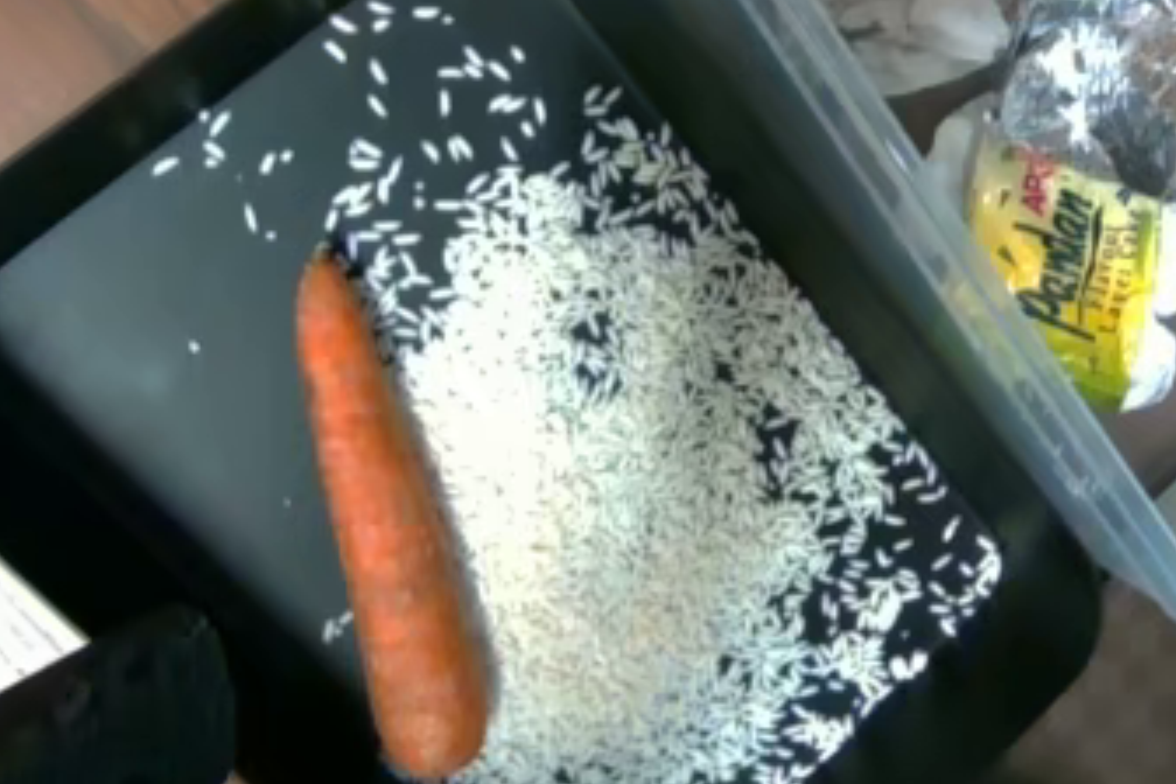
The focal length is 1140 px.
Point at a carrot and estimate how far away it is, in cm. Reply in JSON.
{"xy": [393, 537], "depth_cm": 27.2}
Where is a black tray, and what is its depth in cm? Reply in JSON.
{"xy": [82, 488], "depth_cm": 27.1}
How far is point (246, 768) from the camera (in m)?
0.275
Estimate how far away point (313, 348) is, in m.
0.271
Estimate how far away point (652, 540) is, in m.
0.313
